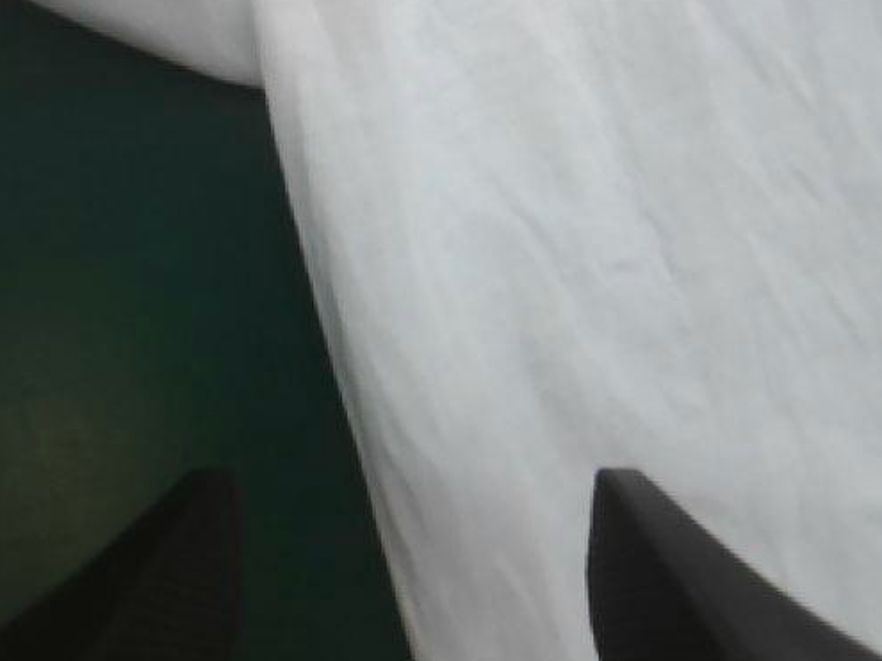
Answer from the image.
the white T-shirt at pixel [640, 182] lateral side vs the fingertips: Right
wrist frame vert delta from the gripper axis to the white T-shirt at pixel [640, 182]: Up 3.5cm
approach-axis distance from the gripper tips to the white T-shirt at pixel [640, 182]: 5.6cm
